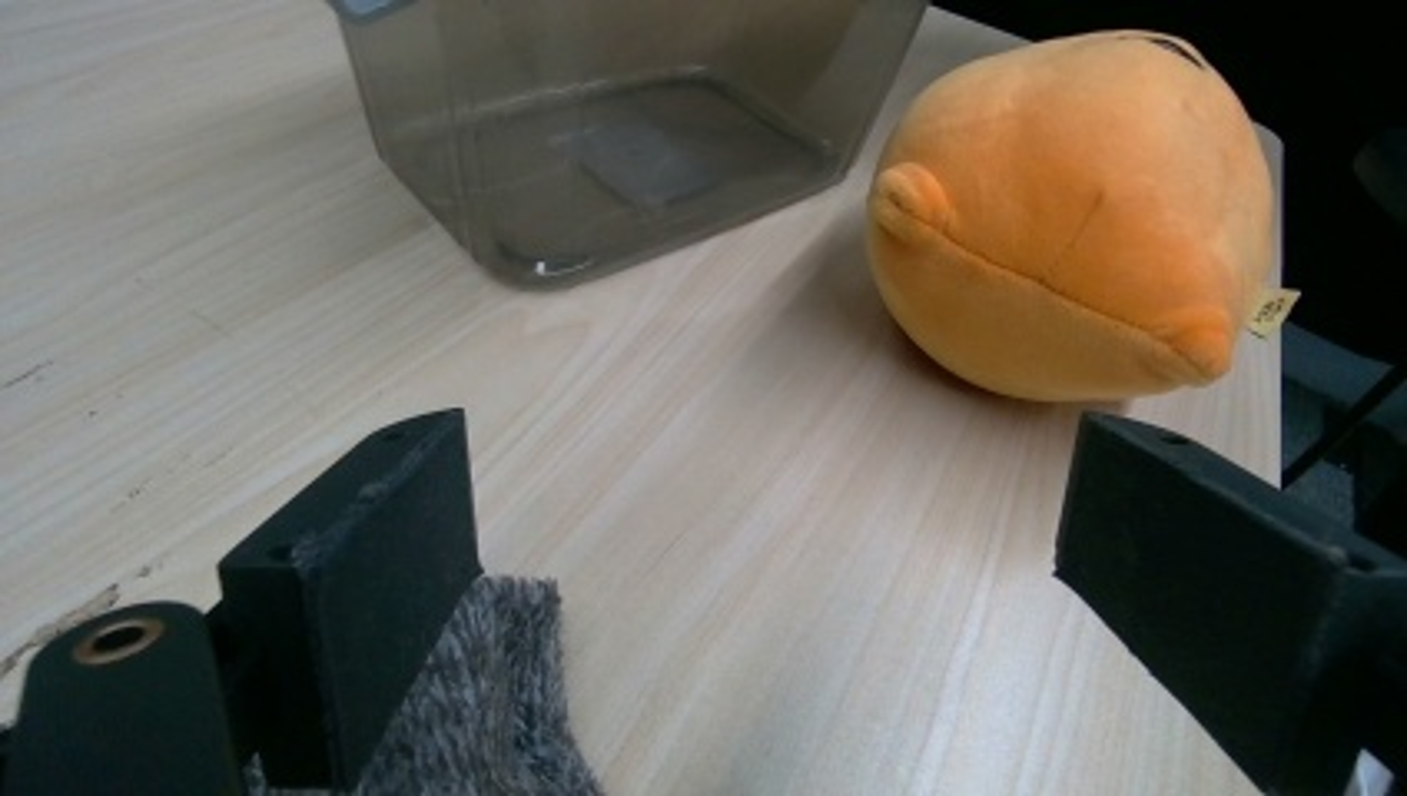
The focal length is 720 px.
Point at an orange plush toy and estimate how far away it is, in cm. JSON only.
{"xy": [1073, 197], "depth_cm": 19.4}
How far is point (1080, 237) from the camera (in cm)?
19.5
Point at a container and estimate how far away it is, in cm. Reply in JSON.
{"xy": [598, 127], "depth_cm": 22.4}
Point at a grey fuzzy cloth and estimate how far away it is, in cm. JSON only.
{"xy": [476, 741], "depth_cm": 13.2}
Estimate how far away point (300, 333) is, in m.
0.233
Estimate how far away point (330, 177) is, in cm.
29.2
